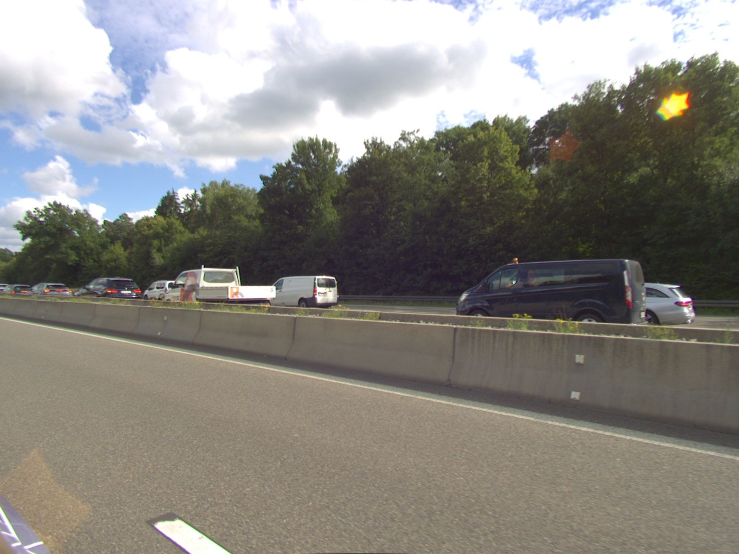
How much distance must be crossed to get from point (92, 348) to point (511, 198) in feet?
103

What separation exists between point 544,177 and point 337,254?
78.0ft

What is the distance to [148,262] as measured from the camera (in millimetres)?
74671

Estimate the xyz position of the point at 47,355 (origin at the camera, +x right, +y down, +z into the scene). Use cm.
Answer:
(-691, 164, 978)

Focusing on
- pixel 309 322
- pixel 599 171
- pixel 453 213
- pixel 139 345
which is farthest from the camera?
pixel 453 213

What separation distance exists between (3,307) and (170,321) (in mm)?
18594

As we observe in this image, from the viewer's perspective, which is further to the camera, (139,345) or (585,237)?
(585,237)

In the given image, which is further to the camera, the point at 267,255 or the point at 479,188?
the point at 267,255

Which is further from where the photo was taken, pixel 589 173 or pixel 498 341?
pixel 589 173

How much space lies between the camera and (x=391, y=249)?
4318 centimetres

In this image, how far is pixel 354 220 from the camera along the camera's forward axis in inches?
1753

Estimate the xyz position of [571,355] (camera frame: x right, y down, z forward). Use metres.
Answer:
(2.39, 0.90, 5.50)

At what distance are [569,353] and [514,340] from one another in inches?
26.9

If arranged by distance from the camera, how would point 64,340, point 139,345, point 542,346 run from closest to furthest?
point 542,346 < point 139,345 < point 64,340

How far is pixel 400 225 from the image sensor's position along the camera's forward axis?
44.3 metres

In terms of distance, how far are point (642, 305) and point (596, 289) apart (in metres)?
1.01

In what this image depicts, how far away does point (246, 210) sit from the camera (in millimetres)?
61974

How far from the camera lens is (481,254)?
129ft

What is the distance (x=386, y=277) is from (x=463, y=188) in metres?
10.9

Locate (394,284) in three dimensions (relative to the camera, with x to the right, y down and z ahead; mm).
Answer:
(2347, 701, 43048)

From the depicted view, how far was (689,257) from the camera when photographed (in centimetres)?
2880

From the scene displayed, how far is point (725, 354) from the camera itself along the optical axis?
461 cm

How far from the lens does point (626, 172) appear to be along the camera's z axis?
2998 cm
